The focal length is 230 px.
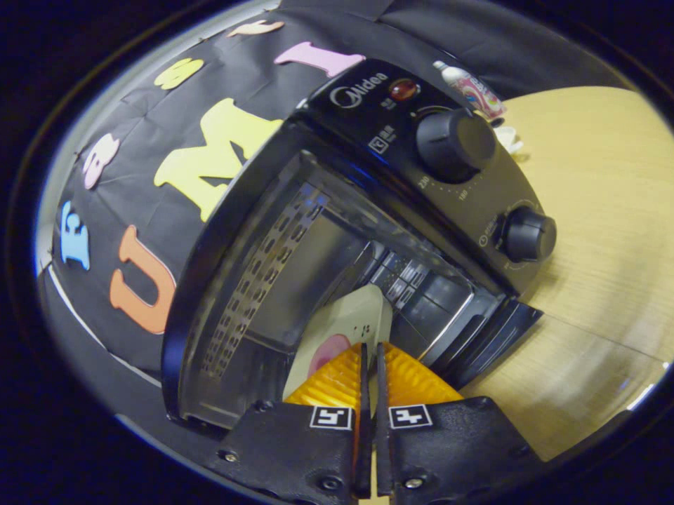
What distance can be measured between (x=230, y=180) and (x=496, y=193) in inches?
22.85

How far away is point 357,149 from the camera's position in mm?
76

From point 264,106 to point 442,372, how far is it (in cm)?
71.1

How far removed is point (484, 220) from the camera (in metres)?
0.090

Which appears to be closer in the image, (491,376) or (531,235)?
(531,235)

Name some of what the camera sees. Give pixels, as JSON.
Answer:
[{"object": "oven", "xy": [310, 231]}]

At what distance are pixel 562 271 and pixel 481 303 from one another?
0.250ft

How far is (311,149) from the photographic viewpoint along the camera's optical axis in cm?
8.2

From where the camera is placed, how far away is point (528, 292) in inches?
5.03

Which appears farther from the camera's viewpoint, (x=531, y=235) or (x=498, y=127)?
(x=498, y=127)

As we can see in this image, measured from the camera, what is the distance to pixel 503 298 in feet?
0.386

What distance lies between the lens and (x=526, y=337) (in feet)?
0.353

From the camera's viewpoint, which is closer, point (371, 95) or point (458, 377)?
point (371, 95)

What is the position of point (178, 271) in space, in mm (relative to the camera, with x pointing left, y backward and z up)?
(455, -529, -57)

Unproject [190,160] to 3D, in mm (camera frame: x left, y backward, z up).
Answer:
(417, -482, 284)

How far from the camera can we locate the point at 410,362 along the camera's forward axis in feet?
0.345

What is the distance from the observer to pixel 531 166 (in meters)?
0.181
